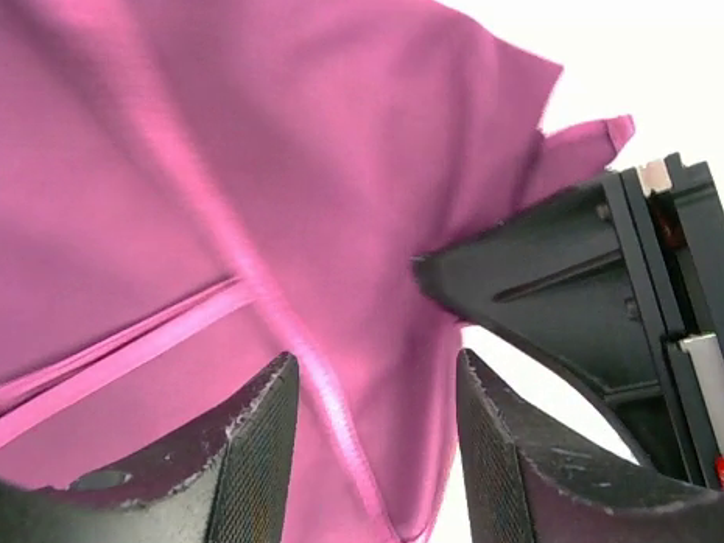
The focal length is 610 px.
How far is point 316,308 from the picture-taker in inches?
8.71

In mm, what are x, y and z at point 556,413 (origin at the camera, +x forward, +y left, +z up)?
(296, -96, -70)

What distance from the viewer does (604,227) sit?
0.601 ft

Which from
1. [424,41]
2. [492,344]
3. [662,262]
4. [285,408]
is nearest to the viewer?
[285,408]

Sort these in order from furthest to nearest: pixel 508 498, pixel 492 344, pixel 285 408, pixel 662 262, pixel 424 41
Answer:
1. pixel 492 344
2. pixel 424 41
3. pixel 662 262
4. pixel 285 408
5. pixel 508 498

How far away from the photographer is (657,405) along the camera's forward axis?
170mm

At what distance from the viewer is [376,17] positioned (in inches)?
8.15

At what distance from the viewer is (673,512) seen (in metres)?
0.042

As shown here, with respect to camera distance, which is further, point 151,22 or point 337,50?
point 337,50

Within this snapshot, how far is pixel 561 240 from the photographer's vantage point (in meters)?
0.193

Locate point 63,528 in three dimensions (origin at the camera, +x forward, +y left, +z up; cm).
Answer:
(4.5, 2.2, -1.9)

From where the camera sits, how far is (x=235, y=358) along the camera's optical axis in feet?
0.714

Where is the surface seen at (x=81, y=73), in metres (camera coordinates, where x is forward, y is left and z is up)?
(0.174, 0.079, 0.056)

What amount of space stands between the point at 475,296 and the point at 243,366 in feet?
0.282

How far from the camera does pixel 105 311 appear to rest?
19.3 centimetres

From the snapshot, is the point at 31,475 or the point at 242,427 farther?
the point at 31,475

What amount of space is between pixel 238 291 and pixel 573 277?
111 mm

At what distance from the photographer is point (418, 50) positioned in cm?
21.7

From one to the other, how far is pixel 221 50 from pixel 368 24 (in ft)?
0.167

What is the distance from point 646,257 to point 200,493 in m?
0.141

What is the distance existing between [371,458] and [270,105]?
14.2 cm

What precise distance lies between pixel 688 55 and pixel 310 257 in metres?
0.201

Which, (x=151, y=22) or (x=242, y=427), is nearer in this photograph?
(x=242, y=427)
